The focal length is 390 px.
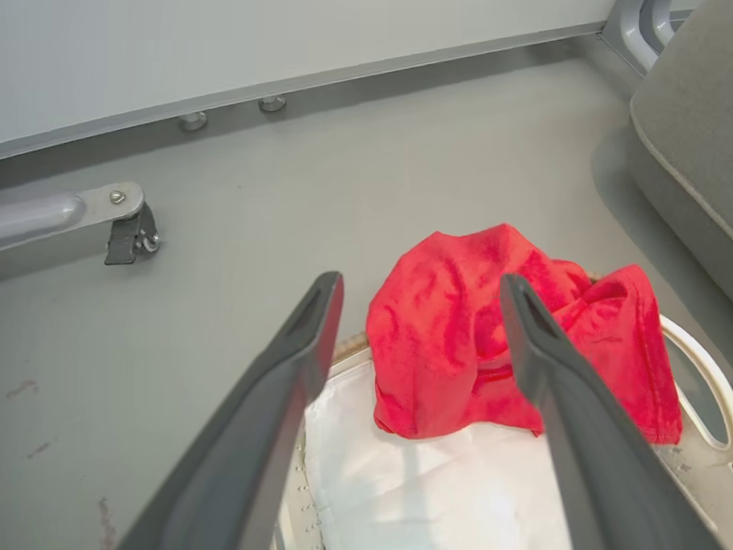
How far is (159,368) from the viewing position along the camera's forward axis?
0.423m

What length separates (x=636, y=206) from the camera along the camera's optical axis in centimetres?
49.4

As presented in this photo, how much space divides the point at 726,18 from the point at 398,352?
408 mm

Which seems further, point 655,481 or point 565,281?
point 565,281

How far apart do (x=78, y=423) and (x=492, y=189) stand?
20.90 inches

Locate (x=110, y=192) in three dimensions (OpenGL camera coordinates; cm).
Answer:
(-26.5, 8.7, -43.0)

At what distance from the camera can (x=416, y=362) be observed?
0.848ft

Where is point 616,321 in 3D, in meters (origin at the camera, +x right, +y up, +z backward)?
(0.176, -0.033, -0.257)

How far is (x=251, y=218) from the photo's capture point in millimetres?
501

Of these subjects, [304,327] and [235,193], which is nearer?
[304,327]

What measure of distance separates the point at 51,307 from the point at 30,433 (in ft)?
0.431

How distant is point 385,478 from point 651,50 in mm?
713

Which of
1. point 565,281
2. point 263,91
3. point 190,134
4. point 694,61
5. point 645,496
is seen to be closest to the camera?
point 645,496

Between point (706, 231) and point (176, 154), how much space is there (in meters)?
0.654

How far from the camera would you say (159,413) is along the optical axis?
40.3 cm

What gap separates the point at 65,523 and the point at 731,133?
0.695 metres

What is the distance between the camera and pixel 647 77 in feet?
1.292

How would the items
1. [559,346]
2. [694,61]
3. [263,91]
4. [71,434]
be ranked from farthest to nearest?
[263,91], [71,434], [694,61], [559,346]

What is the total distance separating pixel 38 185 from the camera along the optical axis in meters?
0.533

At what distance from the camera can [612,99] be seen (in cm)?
59.3

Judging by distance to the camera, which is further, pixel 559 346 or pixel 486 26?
pixel 486 26

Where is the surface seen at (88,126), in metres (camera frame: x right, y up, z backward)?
(-0.322, 0.173, -0.476)

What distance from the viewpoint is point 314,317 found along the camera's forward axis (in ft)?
0.298
